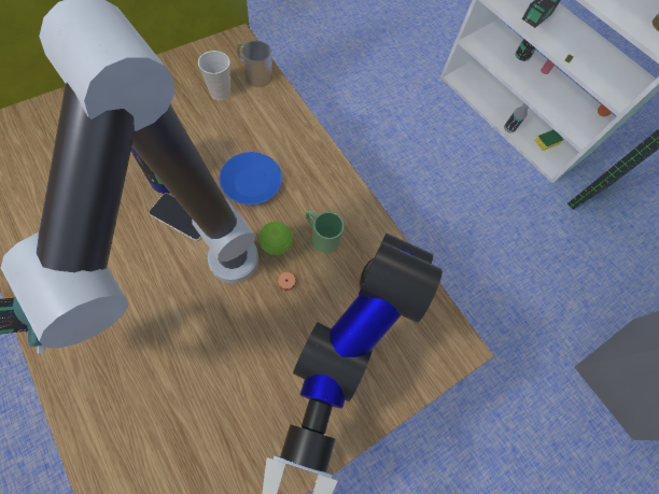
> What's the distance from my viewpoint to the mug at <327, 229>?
104 centimetres.
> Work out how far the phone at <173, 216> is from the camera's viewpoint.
102 centimetres.
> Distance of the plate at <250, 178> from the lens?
108 centimetres.
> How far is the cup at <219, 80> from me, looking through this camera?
110 centimetres.
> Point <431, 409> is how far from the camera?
155 centimetres.
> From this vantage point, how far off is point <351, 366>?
69 centimetres.
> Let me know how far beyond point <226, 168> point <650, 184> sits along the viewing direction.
97 centimetres.
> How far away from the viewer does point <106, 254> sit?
45 centimetres.
